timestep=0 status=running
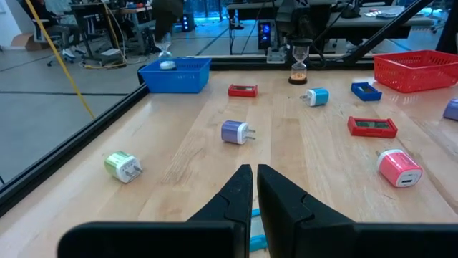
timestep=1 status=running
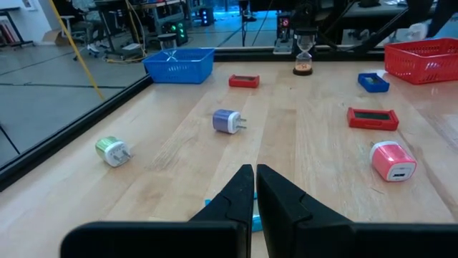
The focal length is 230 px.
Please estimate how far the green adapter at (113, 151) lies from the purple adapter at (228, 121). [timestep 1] 15.9 cm
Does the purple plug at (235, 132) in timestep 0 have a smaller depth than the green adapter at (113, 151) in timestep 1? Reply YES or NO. NO
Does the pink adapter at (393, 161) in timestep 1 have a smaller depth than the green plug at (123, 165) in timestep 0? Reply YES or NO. YES
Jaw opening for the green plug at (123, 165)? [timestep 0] 4.3 cm
